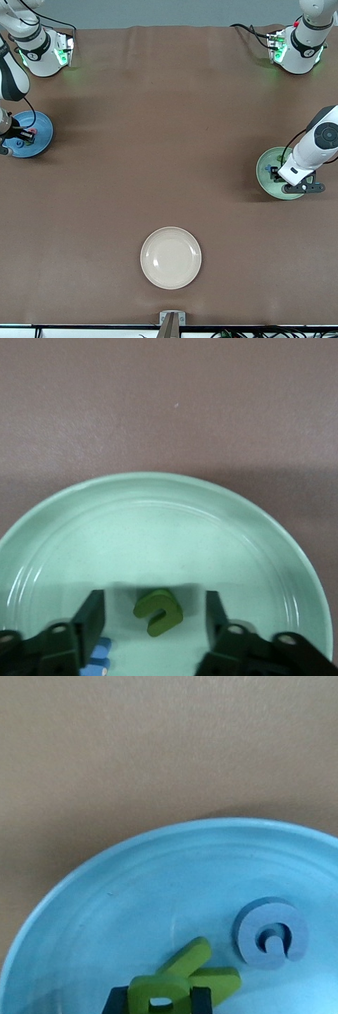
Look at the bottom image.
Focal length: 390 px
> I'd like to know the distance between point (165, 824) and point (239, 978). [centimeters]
My estimate is 7.5 cm.
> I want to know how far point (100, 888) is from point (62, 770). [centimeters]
Roughly 5.1 cm.
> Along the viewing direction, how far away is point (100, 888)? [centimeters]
The camera is 16.2 cm from point (100, 888).
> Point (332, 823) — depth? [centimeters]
Roughly 16.5 cm.
